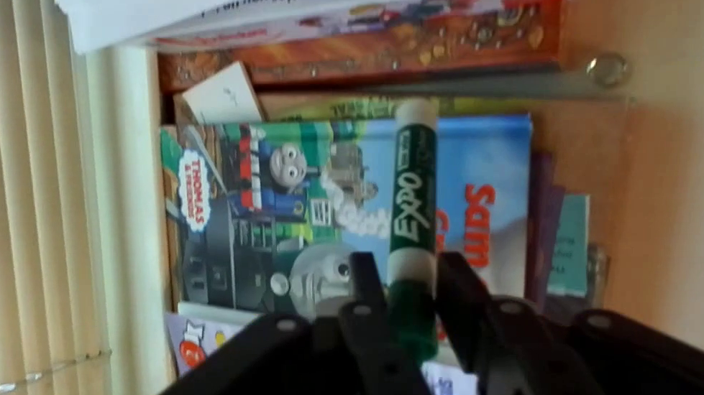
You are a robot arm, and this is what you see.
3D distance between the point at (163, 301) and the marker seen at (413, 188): 10 inches
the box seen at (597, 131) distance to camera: 10 inches
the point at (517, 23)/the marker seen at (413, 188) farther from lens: the point at (517, 23)
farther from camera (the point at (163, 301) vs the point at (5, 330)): the point at (163, 301)
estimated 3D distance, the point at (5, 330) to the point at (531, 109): 14 inches
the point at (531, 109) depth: 11 inches
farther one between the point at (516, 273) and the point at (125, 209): the point at (125, 209)
